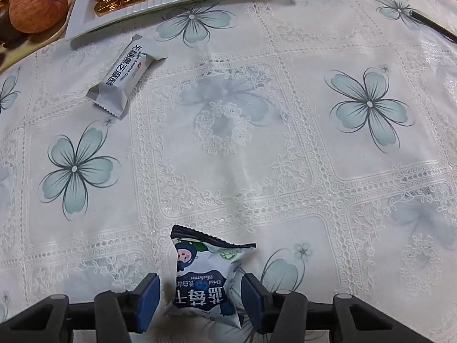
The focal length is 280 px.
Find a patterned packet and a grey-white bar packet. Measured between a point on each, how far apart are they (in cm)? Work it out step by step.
Patterned packet: at (206, 260), depth ≈ 14.9 cm
Grey-white bar packet: at (111, 93), depth ≈ 21.1 cm
Difference in the image plane ≈ 14.8 cm
Depth difference = 21.1 - 14.9 = 6.2 cm
Straight-line distance = sqrt(difference in the image plane^2 + depth difference^2) = sqrt(14.8^2 + 6.2^2) = 16.0 cm
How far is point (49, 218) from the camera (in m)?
0.21
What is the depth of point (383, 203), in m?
0.17
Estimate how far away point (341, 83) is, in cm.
19.6
